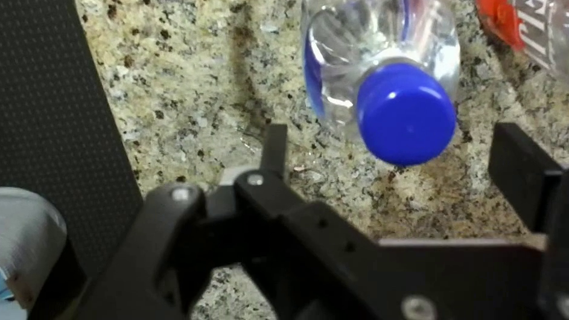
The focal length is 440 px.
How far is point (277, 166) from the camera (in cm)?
13.1
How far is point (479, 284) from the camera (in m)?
0.086
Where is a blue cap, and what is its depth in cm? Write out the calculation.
Location: (407, 118)
Edge pixels: (378, 69), (429, 159)
Apparent size = √((429 - 378)² + (159 - 69)²) = 103 px
True size ≈ 3.3 cm
Depth = focal length × true size / apparent size = 440 × 3.3 / 103 = 14.1 cm
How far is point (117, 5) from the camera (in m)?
0.296
